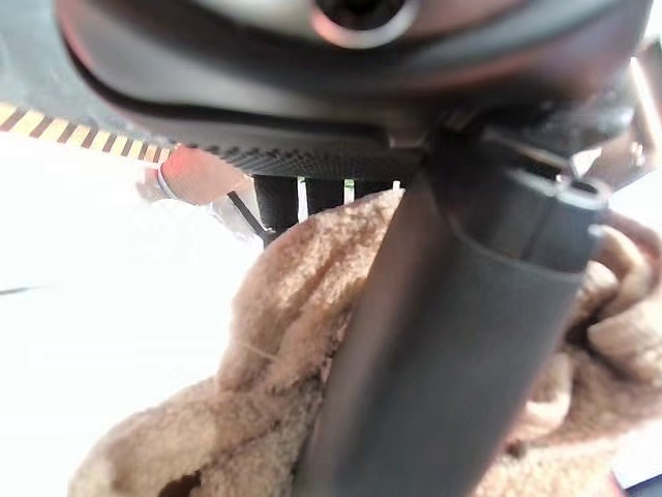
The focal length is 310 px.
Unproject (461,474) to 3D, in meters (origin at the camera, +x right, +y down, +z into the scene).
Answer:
(0.023, 0.043, 0.062)

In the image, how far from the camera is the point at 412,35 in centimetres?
4.2

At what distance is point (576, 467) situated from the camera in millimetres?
76

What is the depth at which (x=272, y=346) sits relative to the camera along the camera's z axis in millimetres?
77

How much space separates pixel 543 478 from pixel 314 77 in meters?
0.102

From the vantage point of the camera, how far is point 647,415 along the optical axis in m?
0.069

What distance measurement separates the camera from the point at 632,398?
0.229ft

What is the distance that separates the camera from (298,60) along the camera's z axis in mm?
45

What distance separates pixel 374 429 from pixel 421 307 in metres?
0.027

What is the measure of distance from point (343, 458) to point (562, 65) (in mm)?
79

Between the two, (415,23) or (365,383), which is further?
(365,383)

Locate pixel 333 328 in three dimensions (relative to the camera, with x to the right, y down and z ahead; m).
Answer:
(-0.003, 0.017, 0.077)

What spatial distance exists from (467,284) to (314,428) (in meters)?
0.050

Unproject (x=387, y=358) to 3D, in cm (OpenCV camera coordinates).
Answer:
(0.8, 1.9, 6.0)

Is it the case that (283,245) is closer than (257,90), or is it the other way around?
(257,90)

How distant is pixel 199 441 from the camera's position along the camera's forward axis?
0.073 m

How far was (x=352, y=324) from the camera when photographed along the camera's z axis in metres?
0.071

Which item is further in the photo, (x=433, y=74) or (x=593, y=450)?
(x=593, y=450)

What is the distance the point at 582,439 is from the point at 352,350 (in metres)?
0.059

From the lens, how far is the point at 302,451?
0.074m

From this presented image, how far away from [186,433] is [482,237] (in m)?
0.077
